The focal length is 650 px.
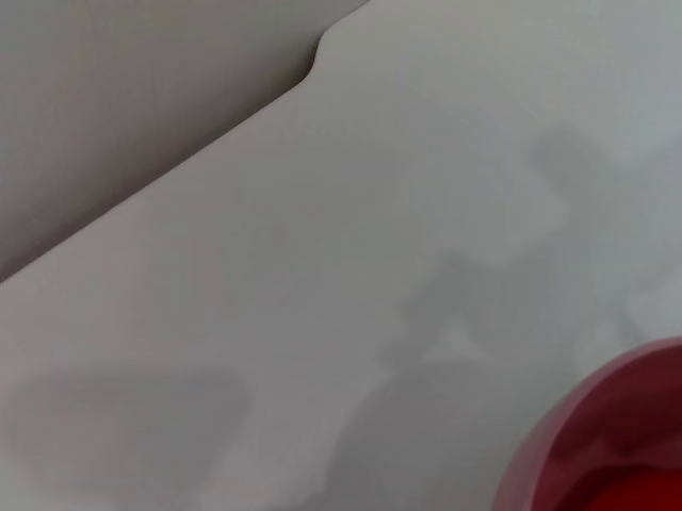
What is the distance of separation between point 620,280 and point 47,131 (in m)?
0.309

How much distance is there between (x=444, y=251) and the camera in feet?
1.177

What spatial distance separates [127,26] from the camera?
318mm

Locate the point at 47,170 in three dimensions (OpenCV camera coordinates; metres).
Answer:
(-0.146, -0.045, 0.335)

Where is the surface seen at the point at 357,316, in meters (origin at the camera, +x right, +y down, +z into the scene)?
(0.012, 0.030, 0.332)

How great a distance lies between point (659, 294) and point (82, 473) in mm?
303

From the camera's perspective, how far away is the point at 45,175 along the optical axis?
335 mm

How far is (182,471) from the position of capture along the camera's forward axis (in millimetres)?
283

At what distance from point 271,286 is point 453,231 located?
0.357ft

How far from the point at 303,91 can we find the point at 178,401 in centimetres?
21.6

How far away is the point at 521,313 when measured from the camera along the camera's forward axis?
342mm

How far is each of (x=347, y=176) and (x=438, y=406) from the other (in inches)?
5.72

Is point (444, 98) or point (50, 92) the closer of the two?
point (50, 92)

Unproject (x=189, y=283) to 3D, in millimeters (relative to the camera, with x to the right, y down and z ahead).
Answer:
(-74, 13, 333)

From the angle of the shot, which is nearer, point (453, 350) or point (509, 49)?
point (453, 350)

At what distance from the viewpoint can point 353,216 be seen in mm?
366

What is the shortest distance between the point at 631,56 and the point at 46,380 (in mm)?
429

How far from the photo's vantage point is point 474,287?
34.8 cm

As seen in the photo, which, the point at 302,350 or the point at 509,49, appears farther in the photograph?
the point at 509,49

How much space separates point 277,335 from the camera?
1.055ft

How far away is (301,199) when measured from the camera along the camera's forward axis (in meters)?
0.369
